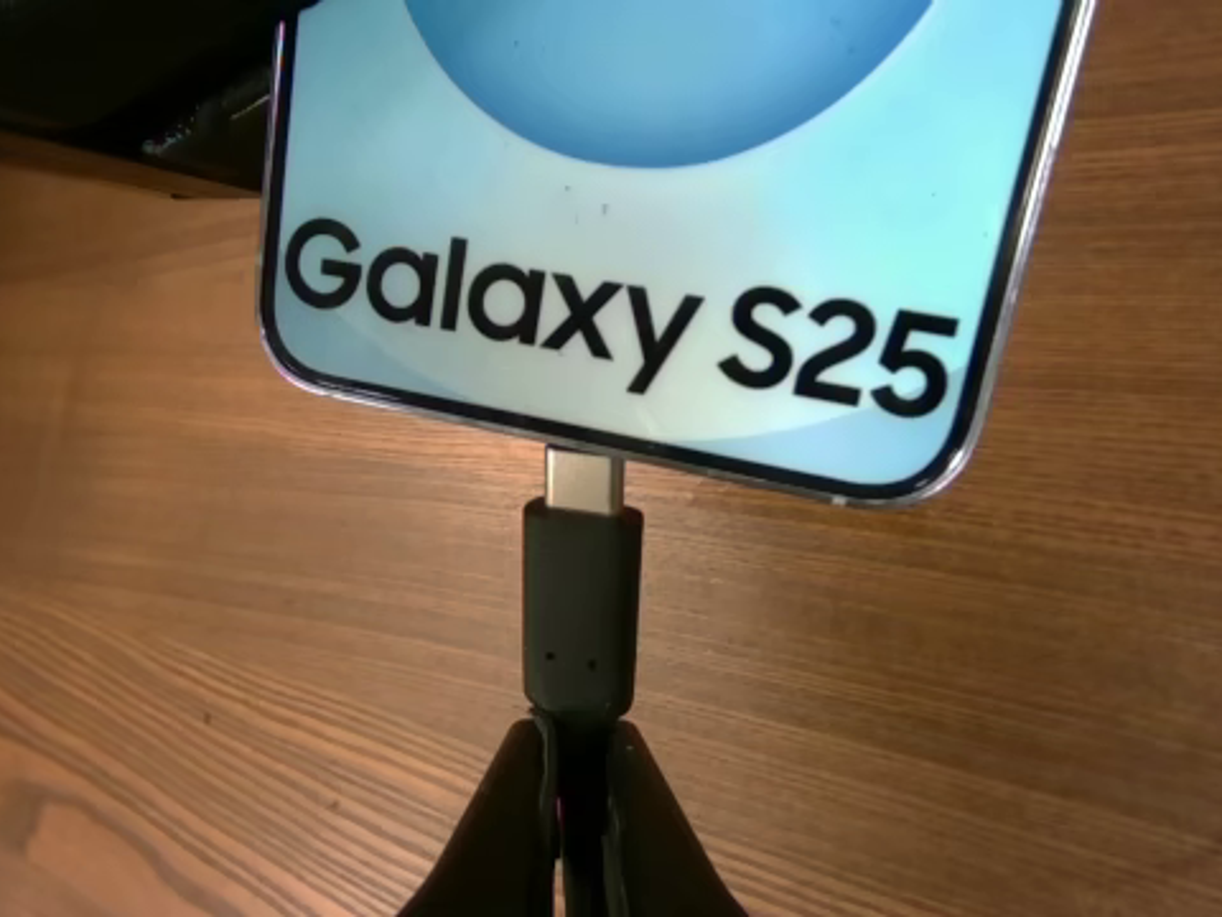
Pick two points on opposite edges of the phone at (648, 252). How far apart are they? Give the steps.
Actual span: about 7.1 cm
Edges: (263, 252), (1027, 252)
Span in the image = 1027 - 263 = 764 px
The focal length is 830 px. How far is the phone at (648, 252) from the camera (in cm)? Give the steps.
Distance from the camera = focal length * actual span / span in the image = 830 * 7.1 / 764 = 7.7 cm
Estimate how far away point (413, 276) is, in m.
0.080
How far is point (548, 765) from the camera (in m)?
0.081
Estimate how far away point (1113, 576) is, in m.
0.265
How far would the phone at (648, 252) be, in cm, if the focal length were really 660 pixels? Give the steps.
Distance from the camera = focal length * actual span / span in the image = 660 * 7.1 / 764 = 6.1 cm
